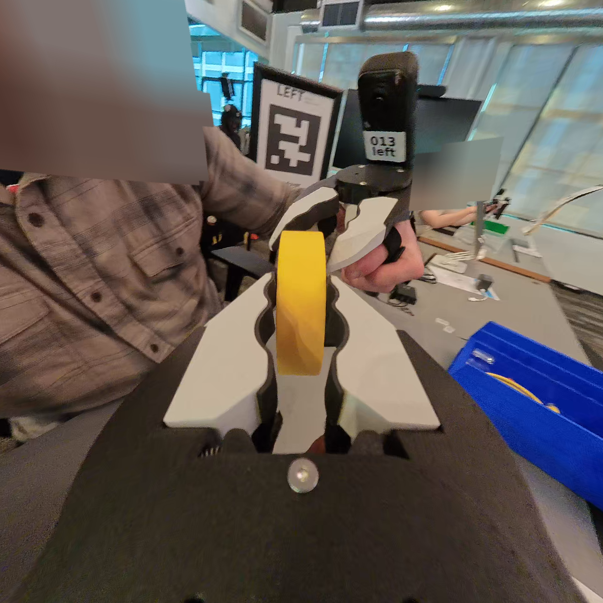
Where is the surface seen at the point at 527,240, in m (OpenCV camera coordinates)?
(2.017, -0.542, 2.258)

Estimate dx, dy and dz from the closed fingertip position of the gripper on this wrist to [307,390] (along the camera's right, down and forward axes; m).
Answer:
(0.010, 0.160, 0.261)

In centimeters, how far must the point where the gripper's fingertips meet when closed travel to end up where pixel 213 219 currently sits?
164.1

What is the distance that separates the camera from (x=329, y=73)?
4.803m

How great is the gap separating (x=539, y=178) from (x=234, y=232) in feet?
14.906

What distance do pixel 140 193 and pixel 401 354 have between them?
1.156ft

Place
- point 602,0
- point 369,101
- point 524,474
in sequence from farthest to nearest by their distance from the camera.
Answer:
1. point 602,0
2. point 524,474
3. point 369,101

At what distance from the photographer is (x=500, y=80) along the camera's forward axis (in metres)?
3.589

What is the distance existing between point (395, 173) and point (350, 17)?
5.239 m

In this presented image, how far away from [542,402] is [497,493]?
2.107 feet

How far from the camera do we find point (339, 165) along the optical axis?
149.85 inches

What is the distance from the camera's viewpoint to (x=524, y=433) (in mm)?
367

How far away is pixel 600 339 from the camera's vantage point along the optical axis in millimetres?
2552

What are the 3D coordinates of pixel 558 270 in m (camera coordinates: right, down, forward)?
(3.905, -0.474, 3.838)

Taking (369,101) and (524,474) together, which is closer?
(369,101)

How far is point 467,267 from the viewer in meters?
1.417

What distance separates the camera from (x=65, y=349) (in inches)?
10.28

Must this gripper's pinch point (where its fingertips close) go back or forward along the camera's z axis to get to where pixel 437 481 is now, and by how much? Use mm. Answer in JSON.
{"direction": "back", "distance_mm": 103}

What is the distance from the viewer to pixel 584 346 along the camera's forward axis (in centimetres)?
102.2

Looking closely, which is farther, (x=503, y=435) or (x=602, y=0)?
(x=602, y=0)

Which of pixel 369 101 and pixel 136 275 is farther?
pixel 136 275

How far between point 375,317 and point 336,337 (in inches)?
0.74

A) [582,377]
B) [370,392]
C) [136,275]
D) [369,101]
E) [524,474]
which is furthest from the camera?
[582,377]

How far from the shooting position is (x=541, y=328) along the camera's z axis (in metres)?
0.920

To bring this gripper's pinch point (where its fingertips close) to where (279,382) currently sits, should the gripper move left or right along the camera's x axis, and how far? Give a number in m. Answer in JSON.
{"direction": "left", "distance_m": 0.037}

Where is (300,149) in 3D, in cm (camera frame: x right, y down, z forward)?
(-0.4, -43.5, 72.2)

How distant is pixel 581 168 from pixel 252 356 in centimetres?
539.5
